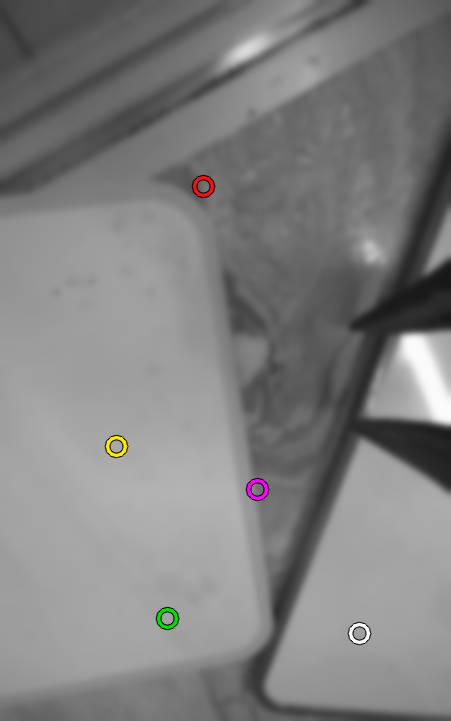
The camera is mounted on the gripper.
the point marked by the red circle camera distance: 8.9 cm
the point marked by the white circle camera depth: 13.3 cm
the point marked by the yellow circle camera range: 10.1 cm
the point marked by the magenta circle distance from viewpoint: 11.3 cm
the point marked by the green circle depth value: 12.0 cm
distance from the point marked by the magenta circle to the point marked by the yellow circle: 6.0 cm
